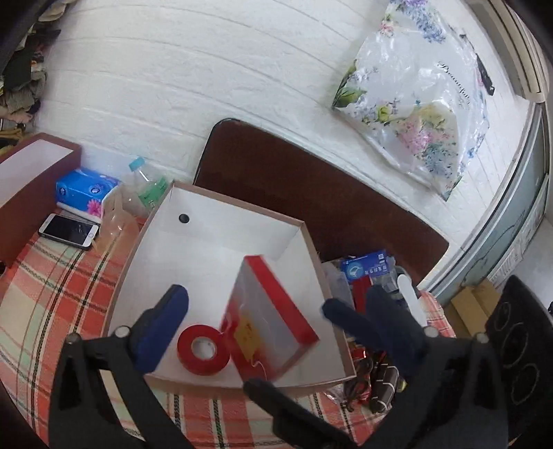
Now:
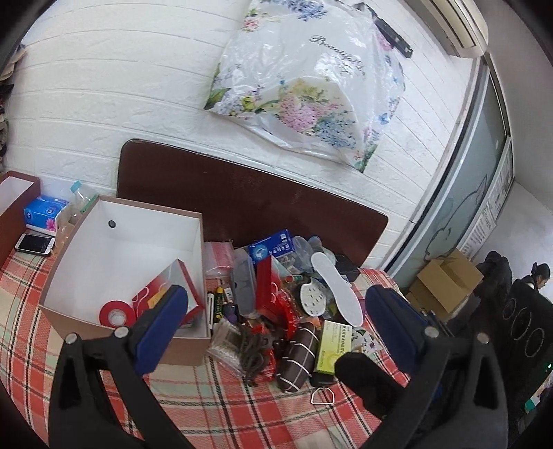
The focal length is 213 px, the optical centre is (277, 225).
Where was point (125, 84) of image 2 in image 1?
[230, 49]
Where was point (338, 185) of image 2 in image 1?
[421, 208]
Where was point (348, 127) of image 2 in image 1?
[450, 158]
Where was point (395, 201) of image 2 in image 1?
[456, 229]
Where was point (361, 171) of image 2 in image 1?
[445, 200]
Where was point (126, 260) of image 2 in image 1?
[201, 266]
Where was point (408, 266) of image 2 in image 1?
[447, 291]
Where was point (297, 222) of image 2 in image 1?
[382, 241]
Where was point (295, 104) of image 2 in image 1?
[417, 126]
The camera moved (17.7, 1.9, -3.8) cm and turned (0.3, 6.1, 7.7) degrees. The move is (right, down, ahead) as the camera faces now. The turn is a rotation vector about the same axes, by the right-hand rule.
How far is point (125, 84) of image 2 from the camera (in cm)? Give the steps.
Match in image 1: (230, 49)
Lens distortion: too large to triangulate
Depth ~ 28.7 cm
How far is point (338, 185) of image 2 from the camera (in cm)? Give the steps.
Match in image 1: (421, 208)
Lens distortion: too large to triangulate
Depth ~ 60.6 cm
